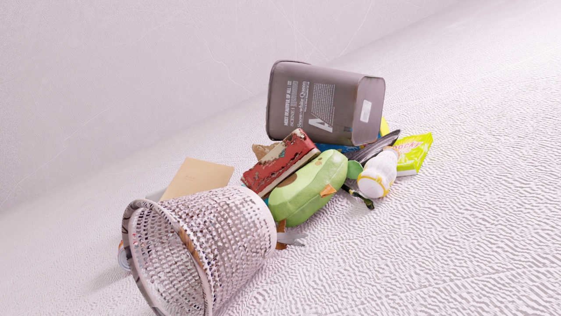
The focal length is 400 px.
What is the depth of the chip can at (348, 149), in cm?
105.0
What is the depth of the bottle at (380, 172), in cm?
78.0
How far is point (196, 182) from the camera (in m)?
1.08
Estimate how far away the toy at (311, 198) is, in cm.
81.1
